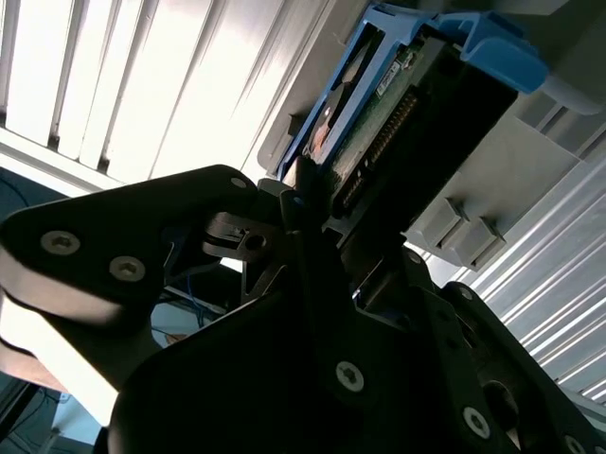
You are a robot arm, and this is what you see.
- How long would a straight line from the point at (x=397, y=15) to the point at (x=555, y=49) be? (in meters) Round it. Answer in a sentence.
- The direct distance between the point at (x=397, y=15) and the point at (x=555, y=49) works out to 0.06 m.
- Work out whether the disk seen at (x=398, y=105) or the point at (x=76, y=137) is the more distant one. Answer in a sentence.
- Ranking the disk seen at (x=398, y=105) and the point at (x=76, y=137) by depth, the farther comes out as the point at (x=76, y=137).
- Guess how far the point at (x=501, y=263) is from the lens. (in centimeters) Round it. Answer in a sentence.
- The point at (x=501, y=263) lies at roughly 34 cm from the camera.
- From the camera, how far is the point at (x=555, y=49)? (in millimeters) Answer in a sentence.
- The estimated depth of the point at (x=555, y=49) from the camera is 118 mm.
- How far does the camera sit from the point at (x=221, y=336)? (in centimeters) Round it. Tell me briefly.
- The depth of the point at (x=221, y=336) is 7 cm.
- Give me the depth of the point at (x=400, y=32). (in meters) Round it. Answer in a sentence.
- The distance between the lens and the point at (x=400, y=32) is 0.13 m.
